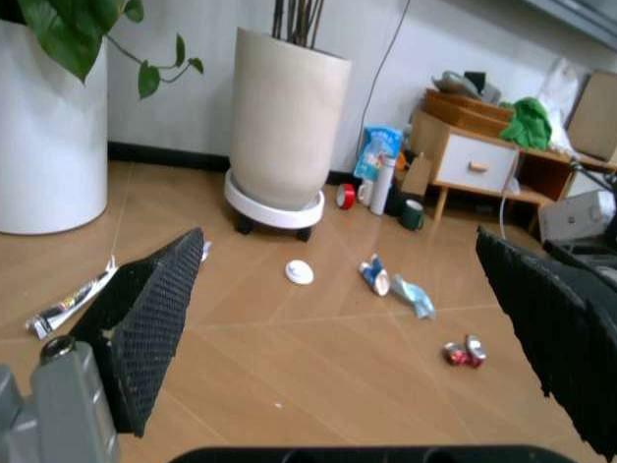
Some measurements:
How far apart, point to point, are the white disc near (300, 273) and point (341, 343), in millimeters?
247

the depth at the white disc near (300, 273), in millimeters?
1039

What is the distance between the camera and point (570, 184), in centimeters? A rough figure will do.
194

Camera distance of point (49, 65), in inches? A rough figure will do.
30

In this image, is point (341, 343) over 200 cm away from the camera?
no

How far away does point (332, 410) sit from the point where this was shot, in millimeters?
698

